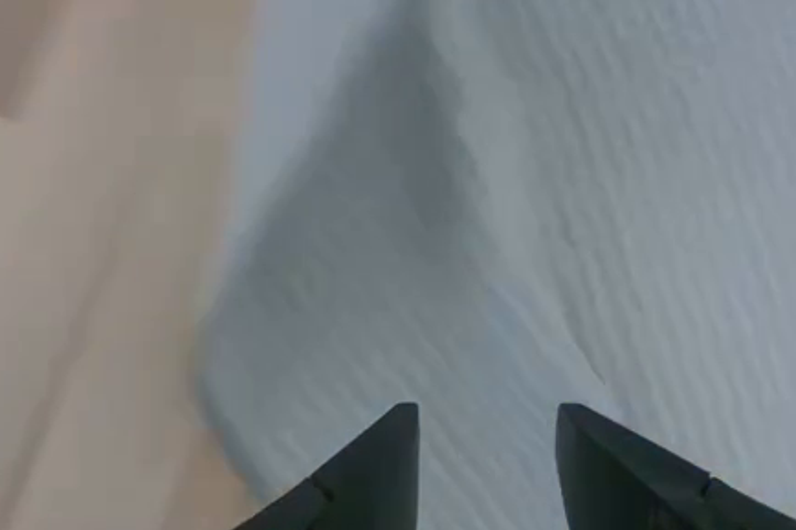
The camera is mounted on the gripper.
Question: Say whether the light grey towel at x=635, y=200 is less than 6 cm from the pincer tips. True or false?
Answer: false

